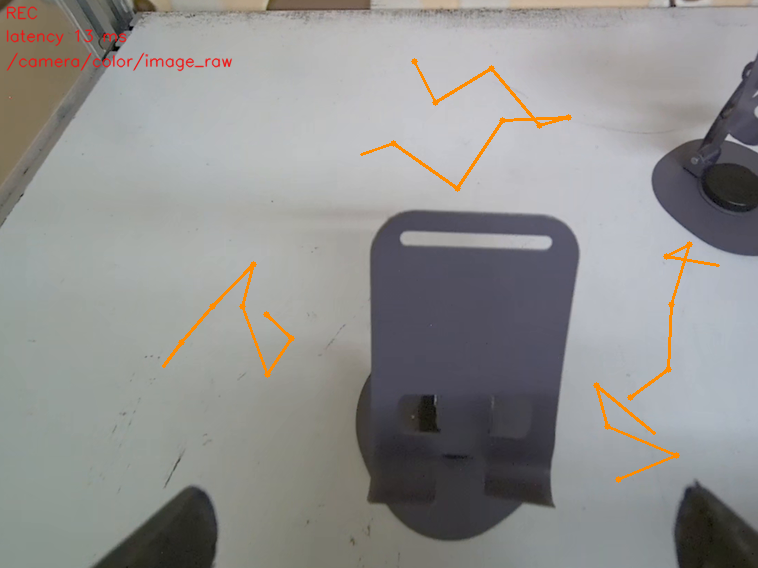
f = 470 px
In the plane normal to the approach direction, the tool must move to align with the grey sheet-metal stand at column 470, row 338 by 8mm to the right and 6mm up.
